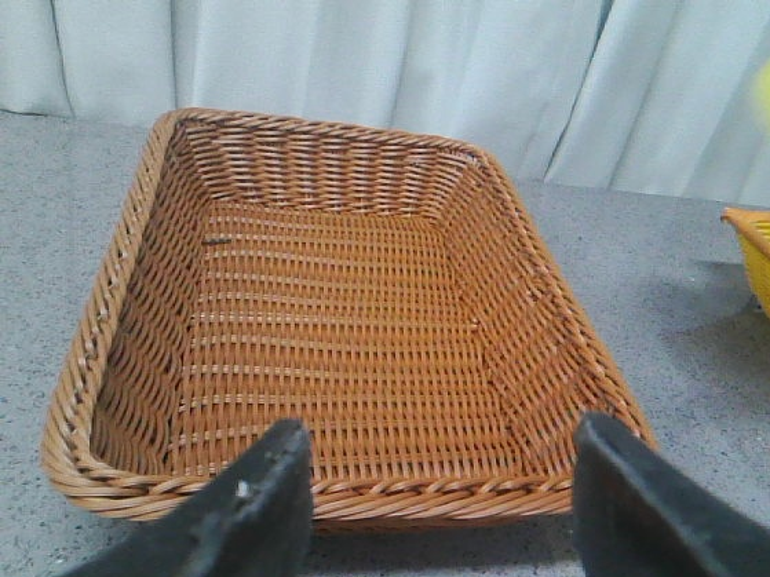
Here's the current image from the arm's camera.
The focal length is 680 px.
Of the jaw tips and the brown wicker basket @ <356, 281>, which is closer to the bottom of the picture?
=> the jaw tips
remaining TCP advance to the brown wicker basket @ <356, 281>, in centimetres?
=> 32.6 cm
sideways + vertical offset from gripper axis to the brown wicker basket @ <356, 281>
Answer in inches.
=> left by 2.0 in / down by 2.8 in
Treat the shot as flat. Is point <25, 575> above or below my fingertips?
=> below
